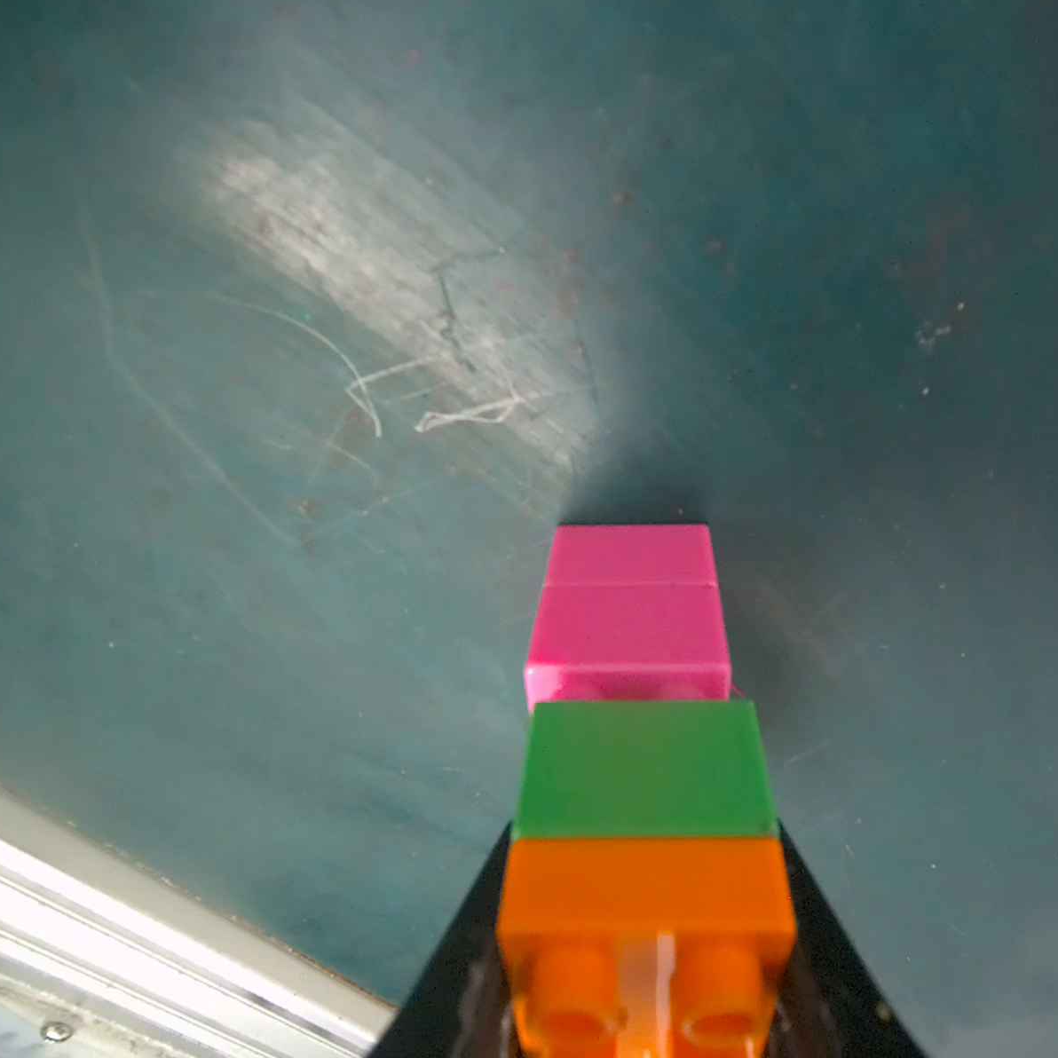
> Does the width of the green brick at 640,769 fall short of 3.3 cm? Return JSON.
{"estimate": true}
> If the green brick at 640,769 marks the destination, how far should the orange brick at 649,902 travel left/right, up/down and forward/back as the camera sees it? I need it in centimetres. Positive means right and down and forward. Return JSON.
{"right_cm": -0.1, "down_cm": -0.9, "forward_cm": 1.2}
